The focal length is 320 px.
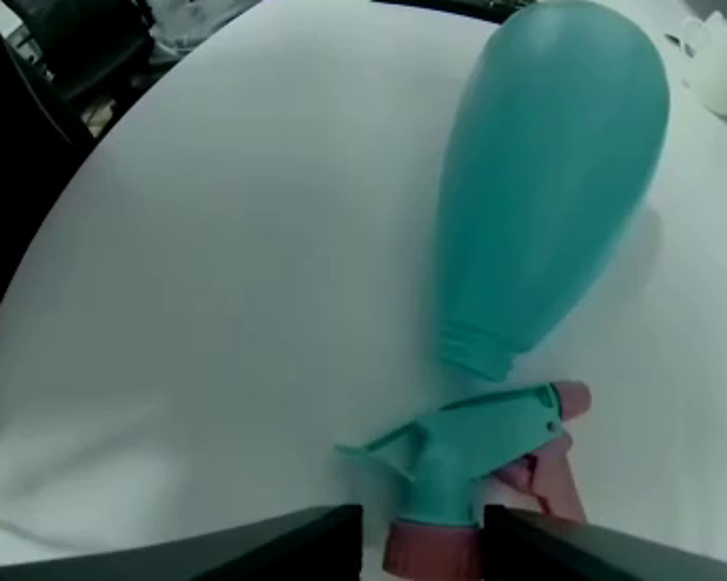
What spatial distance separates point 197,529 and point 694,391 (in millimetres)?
225

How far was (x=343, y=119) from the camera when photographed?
183 mm

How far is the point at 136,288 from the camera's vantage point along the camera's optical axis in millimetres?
150

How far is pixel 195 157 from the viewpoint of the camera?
7.25 inches

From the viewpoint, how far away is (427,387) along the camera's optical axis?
0.113 meters

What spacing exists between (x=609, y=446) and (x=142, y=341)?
20.9 cm

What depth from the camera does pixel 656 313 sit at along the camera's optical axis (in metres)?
0.113

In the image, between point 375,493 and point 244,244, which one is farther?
point 244,244

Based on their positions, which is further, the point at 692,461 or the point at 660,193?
the point at 660,193

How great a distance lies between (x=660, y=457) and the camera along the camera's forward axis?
8.6 centimetres

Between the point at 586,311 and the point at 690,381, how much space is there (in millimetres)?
64

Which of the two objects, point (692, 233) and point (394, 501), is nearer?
point (394, 501)

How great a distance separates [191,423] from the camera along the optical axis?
0.117 meters

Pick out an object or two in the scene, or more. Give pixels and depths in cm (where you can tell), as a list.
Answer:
- teal plastic spray bottle (552, 165)
- white table (203, 229): 15.9 cm

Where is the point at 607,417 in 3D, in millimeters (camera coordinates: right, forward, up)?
(97, 98, -48)

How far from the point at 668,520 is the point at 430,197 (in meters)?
0.184

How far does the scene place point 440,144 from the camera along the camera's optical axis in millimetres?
167

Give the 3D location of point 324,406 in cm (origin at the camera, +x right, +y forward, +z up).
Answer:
(-1.6, 11.5, -4.3)
